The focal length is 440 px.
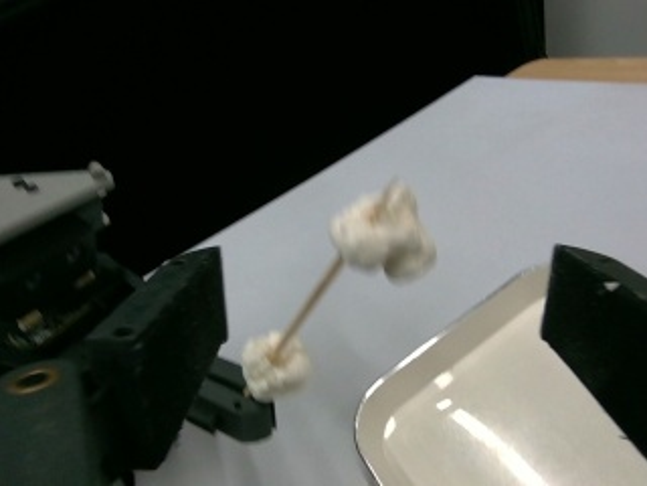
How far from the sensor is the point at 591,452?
0.532 feet

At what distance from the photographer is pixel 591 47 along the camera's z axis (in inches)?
45.30

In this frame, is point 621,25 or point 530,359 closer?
point 530,359

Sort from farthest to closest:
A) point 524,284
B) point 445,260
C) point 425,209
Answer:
point 425,209 → point 445,260 → point 524,284

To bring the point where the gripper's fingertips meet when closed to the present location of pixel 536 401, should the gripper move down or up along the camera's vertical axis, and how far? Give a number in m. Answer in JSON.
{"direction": "down", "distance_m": 0.063}

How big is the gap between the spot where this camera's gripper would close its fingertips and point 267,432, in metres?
0.09

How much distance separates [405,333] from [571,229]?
12.4 centimetres

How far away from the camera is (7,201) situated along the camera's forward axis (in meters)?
0.17

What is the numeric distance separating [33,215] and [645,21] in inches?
50.23

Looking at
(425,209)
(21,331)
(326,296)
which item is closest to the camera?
(21,331)

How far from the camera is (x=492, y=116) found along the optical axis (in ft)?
1.49

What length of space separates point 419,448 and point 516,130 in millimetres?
321

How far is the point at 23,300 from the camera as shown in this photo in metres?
0.17

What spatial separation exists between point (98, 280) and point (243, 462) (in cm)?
12.0

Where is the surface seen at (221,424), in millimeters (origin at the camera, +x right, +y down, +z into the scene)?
(-39, 69, 170)

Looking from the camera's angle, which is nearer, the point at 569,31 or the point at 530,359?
the point at 530,359

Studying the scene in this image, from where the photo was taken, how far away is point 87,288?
0.20 metres

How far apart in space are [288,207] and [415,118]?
20.6cm

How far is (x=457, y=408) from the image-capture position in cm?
20.3

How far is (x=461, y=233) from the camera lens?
0.31 meters

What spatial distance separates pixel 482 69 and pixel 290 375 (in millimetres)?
1288

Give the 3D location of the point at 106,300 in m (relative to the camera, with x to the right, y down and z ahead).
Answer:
(-0.098, 0.026, 0.203)

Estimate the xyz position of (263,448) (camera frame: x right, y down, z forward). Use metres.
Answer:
(-0.031, 0.109, 0.235)

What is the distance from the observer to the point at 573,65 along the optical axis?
0.50 meters

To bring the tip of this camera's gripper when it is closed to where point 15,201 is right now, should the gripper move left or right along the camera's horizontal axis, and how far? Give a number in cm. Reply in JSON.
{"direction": "left", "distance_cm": 12.7}

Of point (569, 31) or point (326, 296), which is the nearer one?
point (326, 296)

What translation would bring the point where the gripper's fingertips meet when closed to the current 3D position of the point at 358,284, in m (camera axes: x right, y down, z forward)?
(0.011, 0.023, 0.204)
